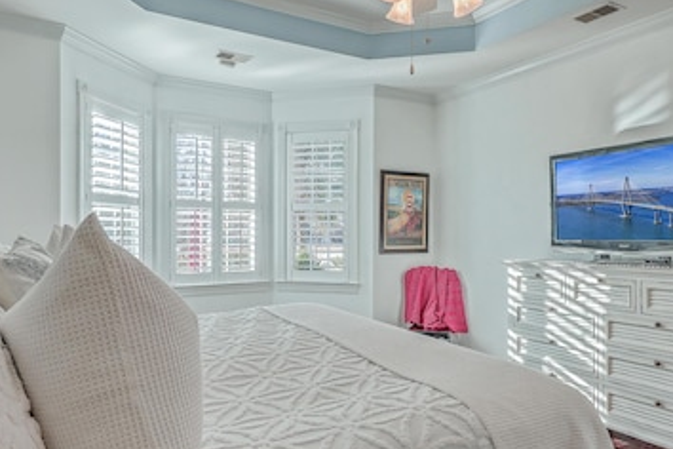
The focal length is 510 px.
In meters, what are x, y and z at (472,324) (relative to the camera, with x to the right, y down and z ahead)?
(1.20, 0.88, 4.43)

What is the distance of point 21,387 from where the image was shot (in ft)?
2.98

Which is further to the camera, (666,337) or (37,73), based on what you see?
(37,73)

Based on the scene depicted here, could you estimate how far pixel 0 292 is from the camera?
129 centimetres

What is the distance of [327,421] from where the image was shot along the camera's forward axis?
1.15 metres

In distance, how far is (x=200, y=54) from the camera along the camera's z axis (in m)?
3.74

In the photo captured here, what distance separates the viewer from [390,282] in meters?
4.51

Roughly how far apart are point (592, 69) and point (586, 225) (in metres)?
1.10

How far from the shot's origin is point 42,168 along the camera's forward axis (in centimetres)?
318

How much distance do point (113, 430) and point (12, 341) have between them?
260 mm

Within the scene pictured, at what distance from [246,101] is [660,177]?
10.9 ft

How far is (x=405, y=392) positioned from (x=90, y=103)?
3.26m

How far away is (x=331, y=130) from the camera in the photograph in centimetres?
462

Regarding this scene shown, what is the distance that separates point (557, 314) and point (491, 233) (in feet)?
3.90

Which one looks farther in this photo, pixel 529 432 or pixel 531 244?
pixel 531 244

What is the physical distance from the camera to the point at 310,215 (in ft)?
15.3

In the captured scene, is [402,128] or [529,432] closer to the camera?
[529,432]

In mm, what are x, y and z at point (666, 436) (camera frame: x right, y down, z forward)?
(1683, 1082, 2521)

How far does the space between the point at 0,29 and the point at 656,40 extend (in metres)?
3.95

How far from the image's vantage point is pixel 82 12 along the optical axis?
10.1 feet

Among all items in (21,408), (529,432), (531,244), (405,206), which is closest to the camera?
(21,408)

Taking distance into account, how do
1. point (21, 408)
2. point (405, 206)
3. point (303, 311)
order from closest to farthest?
1. point (21, 408)
2. point (303, 311)
3. point (405, 206)

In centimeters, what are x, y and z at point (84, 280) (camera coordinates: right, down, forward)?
(-44, 10, 90)
